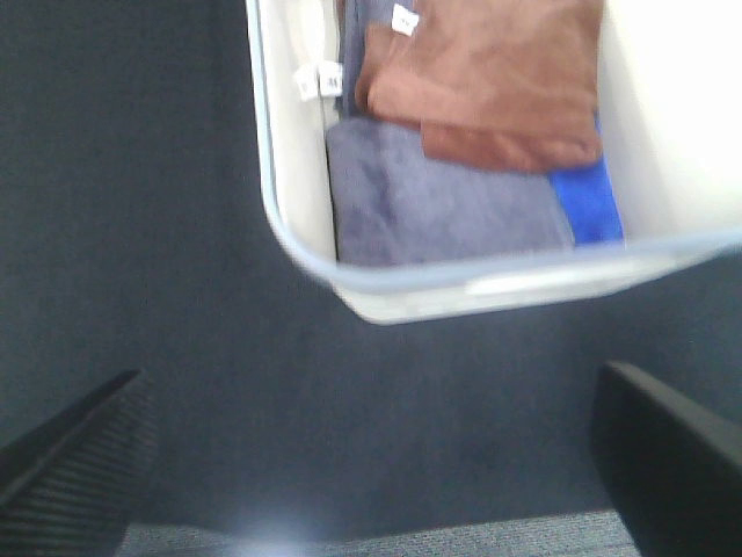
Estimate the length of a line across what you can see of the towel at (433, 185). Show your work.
Actual size ≈ 15.2 cm
Endpoints: (333, 195), (544, 175)
Apparent size = sqrt((544 - 333)^2 + (195 - 175)^2) = 212 px
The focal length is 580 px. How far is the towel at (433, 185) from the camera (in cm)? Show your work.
Depth = focal length * actual size / apparent size = 580 * 15.2 / 212 = 41.6 cm
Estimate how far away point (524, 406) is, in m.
0.422
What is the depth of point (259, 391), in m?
0.430
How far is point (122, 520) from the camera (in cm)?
9.4
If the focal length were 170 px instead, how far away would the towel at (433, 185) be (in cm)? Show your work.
Depth = focal length * actual size / apparent size = 170 * 15.2 / 212 = 12.2 cm
